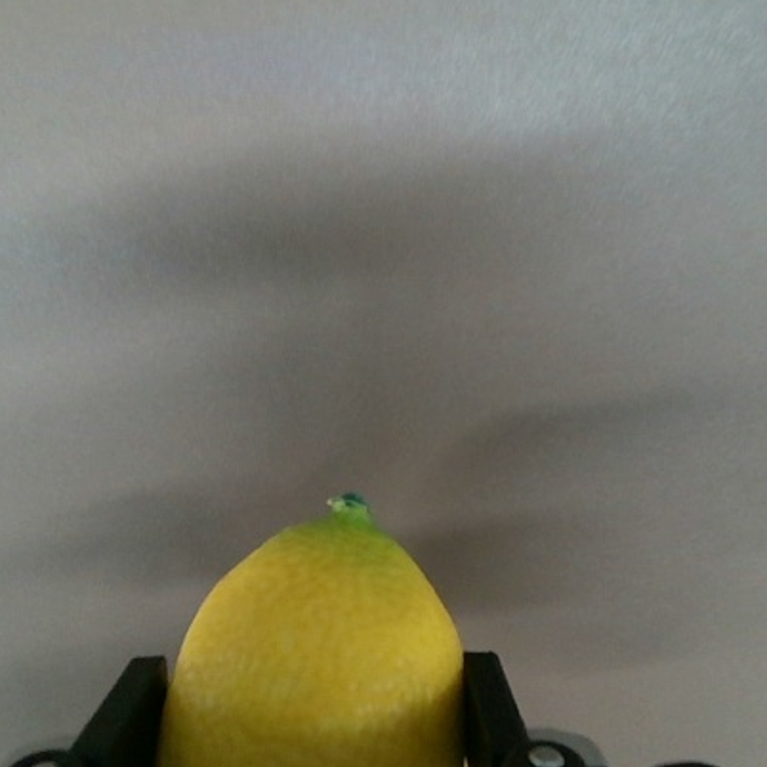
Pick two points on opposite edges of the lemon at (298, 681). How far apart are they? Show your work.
Real size: about 5.4 cm
Opposite edges: (172, 681), (460, 681)
Apparent size = 460 - 172 = 288 px
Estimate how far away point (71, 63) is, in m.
0.176
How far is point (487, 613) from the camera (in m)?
0.209
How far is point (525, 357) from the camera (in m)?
0.185
